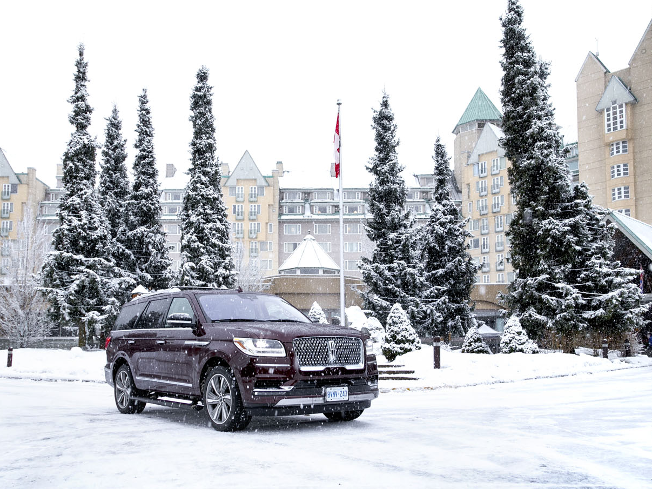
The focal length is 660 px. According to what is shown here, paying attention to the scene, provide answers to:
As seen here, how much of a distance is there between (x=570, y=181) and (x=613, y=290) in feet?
17.3

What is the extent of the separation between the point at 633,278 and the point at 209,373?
26.2 m

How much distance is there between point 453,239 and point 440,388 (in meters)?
23.2

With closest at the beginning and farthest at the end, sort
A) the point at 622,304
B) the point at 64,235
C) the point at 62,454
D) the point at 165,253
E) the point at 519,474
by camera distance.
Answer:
the point at 519,474 → the point at 62,454 → the point at 622,304 → the point at 64,235 → the point at 165,253

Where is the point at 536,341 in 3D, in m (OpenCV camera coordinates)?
(9.81, 4.53, 30.70)

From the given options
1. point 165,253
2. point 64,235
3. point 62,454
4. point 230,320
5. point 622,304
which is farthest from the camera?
point 165,253

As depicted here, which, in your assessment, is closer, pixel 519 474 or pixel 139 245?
pixel 519 474

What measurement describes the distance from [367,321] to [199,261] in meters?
13.2

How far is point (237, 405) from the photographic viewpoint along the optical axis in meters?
8.32

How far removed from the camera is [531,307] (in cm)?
2909

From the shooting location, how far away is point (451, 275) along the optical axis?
38.8m

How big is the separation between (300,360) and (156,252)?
34.0m

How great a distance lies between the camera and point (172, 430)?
346 inches

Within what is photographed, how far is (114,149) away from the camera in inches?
1619

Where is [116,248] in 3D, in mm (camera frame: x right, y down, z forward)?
(-12823, 267, 40004)

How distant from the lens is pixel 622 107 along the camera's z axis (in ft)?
196

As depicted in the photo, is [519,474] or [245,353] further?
[245,353]

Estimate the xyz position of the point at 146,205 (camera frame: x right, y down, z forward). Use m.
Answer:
(-11.25, -2.43, 40.91)

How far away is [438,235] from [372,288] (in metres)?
5.47

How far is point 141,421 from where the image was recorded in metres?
9.94

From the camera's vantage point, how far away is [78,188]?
1413 inches

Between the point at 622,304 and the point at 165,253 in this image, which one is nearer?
the point at 622,304

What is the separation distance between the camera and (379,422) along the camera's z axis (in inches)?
378
